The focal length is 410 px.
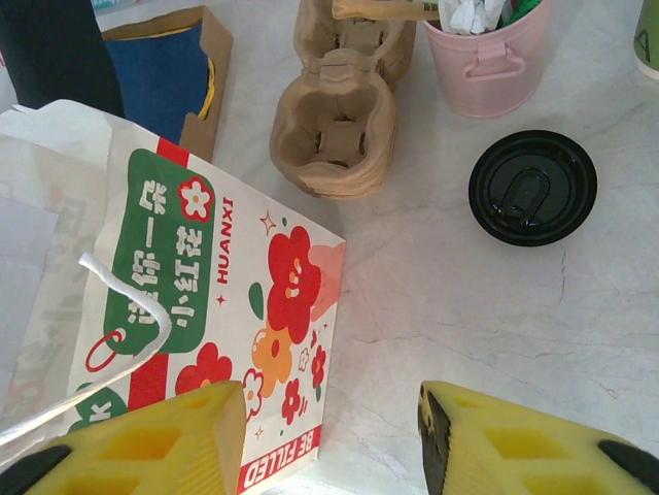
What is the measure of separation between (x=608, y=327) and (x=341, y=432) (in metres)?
0.239

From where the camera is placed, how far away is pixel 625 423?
0.293 m

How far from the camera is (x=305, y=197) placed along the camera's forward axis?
0.444 metres

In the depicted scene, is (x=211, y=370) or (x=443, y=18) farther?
(x=443, y=18)

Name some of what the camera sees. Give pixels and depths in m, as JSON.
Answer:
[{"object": "white flower-printed paper bag", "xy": [196, 299], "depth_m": 0.212}, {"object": "loose black lid", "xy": [531, 188], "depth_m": 0.328}]

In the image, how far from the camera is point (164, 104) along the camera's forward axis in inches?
20.39

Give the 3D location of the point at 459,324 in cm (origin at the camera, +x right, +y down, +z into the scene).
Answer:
(11.8, 6.6, 35.3)

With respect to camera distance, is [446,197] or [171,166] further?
[446,197]

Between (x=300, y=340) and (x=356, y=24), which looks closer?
(x=300, y=340)

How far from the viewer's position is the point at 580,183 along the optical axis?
0.304m

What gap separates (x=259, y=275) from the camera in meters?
0.265

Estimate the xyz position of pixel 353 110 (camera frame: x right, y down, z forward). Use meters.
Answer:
(0.027, -0.129, 0.377)

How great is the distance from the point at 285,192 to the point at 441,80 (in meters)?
0.195

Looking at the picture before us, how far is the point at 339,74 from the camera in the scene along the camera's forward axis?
35.5 cm

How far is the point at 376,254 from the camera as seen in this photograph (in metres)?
0.397

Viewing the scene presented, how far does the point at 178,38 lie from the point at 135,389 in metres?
0.501

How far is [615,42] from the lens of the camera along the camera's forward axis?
35.2 centimetres

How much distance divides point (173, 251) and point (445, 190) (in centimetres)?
27.0
